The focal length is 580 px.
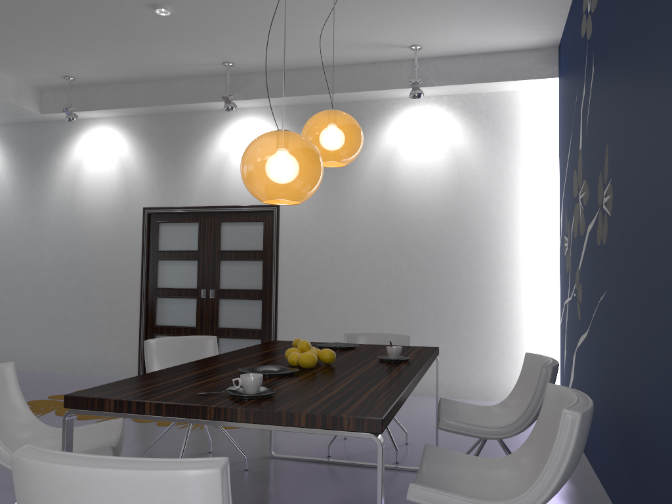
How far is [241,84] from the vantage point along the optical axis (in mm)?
6504

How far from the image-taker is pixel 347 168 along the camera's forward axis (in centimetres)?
645

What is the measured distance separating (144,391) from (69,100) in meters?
5.66

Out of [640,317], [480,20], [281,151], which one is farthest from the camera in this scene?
[480,20]

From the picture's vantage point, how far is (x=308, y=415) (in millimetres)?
1800

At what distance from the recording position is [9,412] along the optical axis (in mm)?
2559

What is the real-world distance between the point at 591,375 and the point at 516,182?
2.65 meters

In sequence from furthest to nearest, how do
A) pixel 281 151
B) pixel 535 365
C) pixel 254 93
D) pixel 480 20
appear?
pixel 254 93
pixel 480 20
pixel 535 365
pixel 281 151

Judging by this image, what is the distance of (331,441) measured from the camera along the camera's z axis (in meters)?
3.97

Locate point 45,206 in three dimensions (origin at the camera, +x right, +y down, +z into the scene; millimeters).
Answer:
(-3713, -583, 7441)

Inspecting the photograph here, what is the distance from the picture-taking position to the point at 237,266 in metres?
6.77

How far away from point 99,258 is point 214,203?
5.51ft

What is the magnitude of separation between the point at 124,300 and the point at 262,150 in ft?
17.5

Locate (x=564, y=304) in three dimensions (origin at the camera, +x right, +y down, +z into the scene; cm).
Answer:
(204, 47, 519)

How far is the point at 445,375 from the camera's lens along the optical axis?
239 inches

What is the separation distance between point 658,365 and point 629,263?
0.63m

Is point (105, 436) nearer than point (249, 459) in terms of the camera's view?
Yes

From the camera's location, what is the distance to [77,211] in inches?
288

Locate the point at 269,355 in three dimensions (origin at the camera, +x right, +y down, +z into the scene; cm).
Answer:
(-36, 57, 318)

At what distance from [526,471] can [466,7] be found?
397cm

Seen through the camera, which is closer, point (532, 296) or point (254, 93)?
point (532, 296)

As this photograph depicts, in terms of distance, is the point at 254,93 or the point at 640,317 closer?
the point at 640,317

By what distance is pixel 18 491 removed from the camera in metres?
1.31
